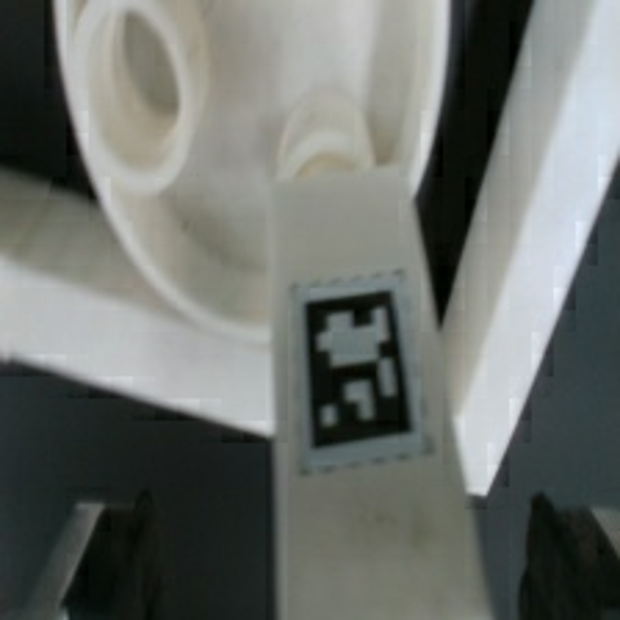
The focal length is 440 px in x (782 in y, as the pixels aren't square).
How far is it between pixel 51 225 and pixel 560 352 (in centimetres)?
19.6

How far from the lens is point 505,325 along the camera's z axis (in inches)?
5.67

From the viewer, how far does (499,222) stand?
0.15 meters

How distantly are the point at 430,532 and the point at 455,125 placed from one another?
97 mm

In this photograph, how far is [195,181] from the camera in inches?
5.91

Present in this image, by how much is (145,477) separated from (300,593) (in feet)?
0.49

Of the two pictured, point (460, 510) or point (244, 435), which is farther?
point (244, 435)

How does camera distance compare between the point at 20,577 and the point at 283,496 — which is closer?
the point at 283,496

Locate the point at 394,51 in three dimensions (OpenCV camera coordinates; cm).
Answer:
(2.5, -4.5, 13.7)

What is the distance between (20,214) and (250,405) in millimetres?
84

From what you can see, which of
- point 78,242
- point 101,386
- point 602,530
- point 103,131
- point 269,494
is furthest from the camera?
point 269,494

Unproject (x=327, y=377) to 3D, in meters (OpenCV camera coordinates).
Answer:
(0.003, 0.009, 0.091)

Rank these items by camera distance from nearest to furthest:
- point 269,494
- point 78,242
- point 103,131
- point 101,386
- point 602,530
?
point 602,530, point 103,131, point 78,242, point 101,386, point 269,494

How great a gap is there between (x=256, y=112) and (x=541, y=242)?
0.09m

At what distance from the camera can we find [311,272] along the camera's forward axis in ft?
0.33

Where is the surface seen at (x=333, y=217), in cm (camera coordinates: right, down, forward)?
(0.5, -1.2, 10.7)

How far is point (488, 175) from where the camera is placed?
0.16 m

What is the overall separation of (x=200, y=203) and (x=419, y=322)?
0.09m

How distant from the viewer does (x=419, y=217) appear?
16.3 centimetres

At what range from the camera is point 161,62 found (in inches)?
5.54

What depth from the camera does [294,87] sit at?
0.463 feet

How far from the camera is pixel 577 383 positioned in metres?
0.19

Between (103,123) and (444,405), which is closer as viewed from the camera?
(444,405)
